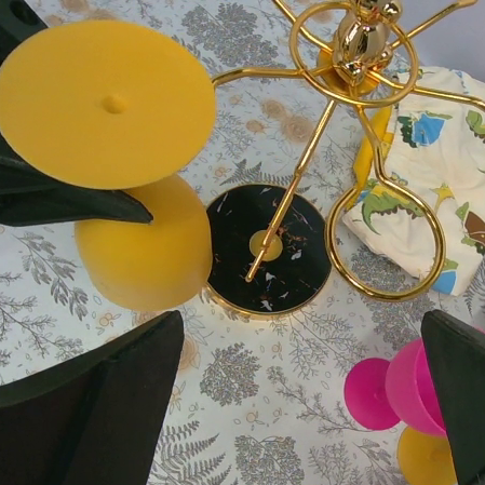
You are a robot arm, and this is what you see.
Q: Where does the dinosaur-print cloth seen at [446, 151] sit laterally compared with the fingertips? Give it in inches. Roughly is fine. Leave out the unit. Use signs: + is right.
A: 7
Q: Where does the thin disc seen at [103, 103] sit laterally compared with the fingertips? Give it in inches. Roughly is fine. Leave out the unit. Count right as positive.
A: -3
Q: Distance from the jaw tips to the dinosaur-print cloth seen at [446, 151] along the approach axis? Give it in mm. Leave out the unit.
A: 361
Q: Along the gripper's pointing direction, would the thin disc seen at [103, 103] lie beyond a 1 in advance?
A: yes
